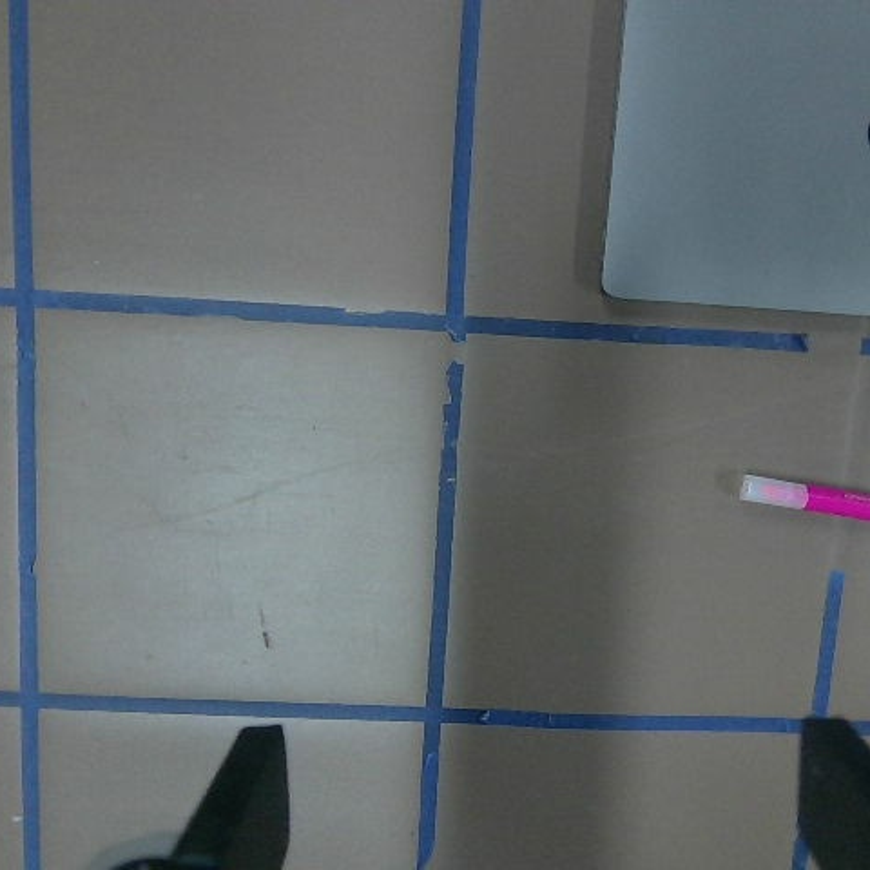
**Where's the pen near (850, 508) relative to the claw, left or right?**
right

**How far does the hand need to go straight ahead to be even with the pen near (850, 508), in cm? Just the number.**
33.5

